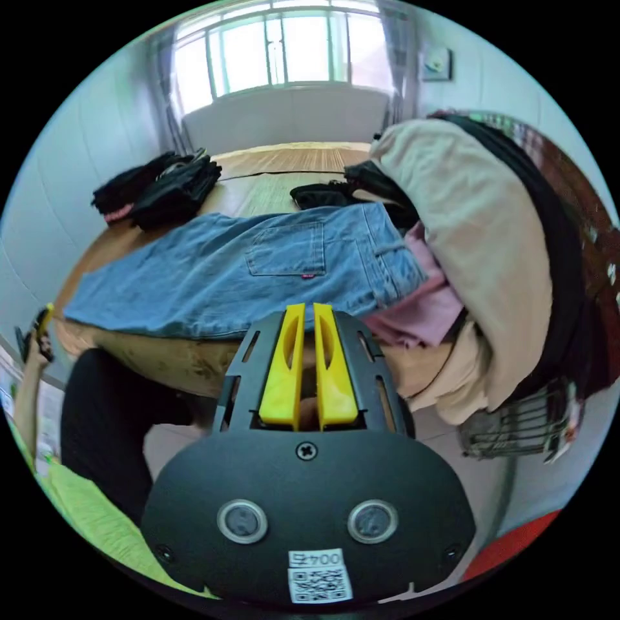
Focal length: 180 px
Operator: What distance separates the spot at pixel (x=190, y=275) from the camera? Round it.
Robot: 33 cm
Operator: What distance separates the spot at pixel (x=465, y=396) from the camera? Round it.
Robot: 29 cm
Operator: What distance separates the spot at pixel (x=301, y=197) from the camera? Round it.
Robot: 49 cm
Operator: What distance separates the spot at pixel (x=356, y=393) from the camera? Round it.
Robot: 7 cm
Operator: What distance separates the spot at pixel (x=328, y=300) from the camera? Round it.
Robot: 28 cm
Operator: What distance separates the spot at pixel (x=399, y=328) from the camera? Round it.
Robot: 24 cm
